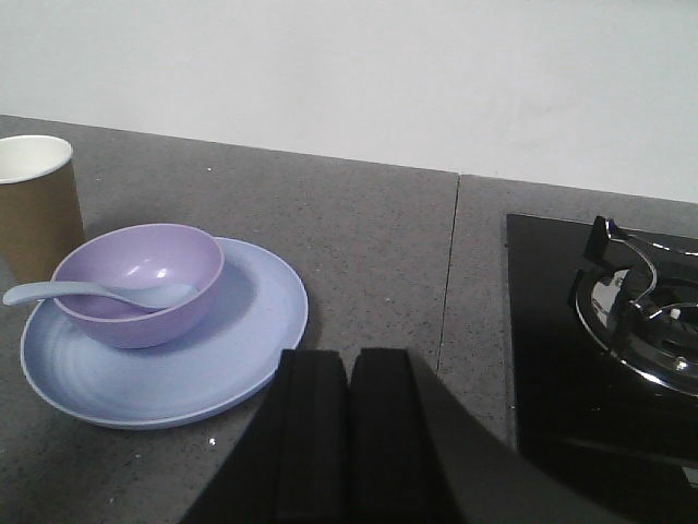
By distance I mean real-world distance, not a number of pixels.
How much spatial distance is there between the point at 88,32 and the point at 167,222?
34.5 cm

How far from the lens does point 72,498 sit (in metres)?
0.346

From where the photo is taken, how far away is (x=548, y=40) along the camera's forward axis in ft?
2.083

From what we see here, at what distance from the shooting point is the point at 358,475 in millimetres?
78

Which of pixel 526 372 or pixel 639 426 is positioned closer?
pixel 639 426

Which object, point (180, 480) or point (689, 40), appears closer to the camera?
point (180, 480)

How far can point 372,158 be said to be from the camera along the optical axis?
30.22 inches

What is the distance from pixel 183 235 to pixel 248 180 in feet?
0.742

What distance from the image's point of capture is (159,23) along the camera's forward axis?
733 millimetres

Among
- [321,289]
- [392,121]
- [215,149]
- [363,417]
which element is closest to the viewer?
[363,417]

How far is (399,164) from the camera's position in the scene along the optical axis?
76.1 cm

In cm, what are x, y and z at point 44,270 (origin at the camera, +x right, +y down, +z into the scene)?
(-26.9, 2.2, 48.5)

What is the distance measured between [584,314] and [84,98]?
2.463 feet

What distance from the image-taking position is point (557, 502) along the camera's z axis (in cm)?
6.7

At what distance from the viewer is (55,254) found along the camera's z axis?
0.480 metres

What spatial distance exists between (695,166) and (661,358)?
347 mm

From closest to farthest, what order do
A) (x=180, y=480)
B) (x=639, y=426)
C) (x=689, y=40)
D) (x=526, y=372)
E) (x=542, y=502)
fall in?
(x=542, y=502) < (x=180, y=480) < (x=639, y=426) < (x=526, y=372) < (x=689, y=40)

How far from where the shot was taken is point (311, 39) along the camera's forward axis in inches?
27.49

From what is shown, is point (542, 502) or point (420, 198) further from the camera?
point (420, 198)

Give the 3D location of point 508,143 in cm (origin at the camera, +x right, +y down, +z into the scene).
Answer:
(21.2, -13.3, 71.0)

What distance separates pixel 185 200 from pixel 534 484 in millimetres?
639

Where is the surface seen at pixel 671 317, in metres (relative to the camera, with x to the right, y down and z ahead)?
(0.271, 0.060, 0.454)

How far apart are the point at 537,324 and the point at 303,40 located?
45.8 cm
